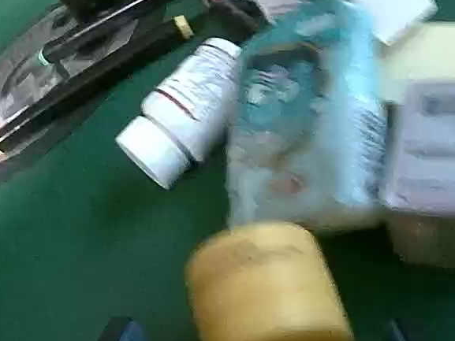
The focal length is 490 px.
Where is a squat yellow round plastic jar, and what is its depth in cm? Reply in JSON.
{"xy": [268, 316], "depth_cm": 11.3}
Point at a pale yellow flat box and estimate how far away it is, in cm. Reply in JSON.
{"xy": [450, 55], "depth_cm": 15.4}
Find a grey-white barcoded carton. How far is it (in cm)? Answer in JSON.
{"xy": [453, 153], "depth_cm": 11.8}
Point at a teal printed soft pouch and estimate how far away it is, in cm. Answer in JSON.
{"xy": [303, 116], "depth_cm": 14.1}
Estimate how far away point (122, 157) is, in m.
0.227
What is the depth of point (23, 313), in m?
0.196
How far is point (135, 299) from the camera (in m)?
0.177
